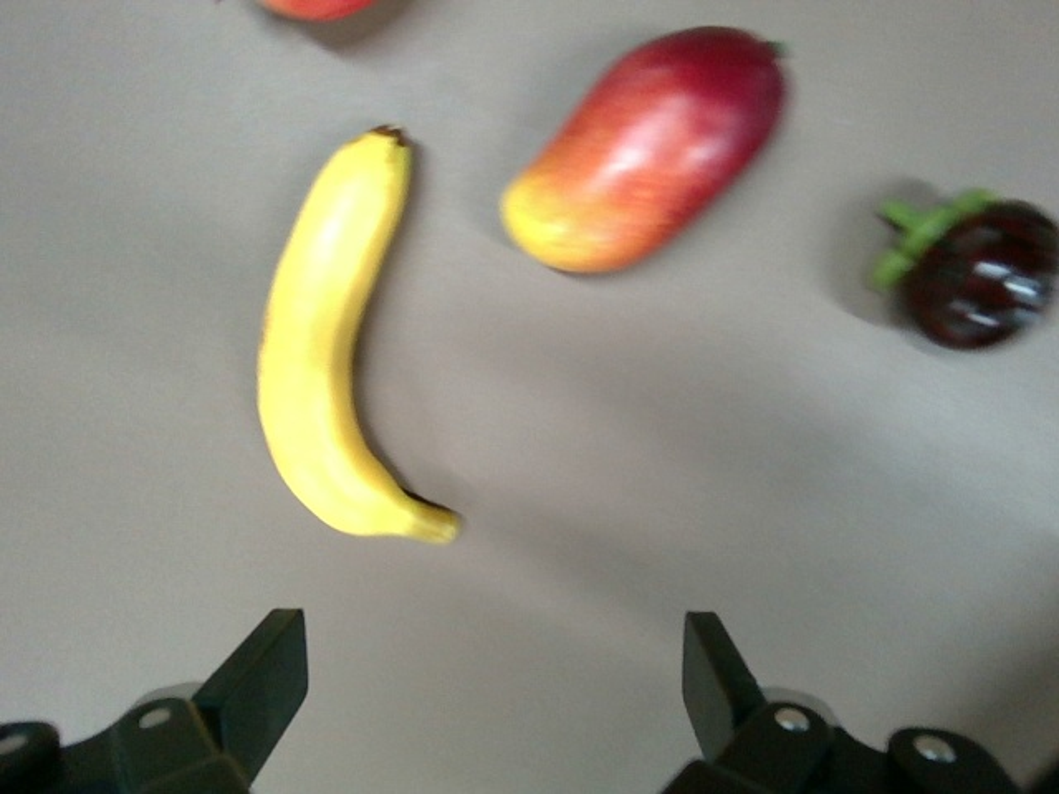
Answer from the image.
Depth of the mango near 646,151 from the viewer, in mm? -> 236 mm
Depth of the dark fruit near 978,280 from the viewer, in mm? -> 246 mm
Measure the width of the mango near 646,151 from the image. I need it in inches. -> 2.5 in
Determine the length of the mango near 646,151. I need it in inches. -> 4.5 in
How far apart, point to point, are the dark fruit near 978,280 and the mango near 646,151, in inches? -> 5.5 in
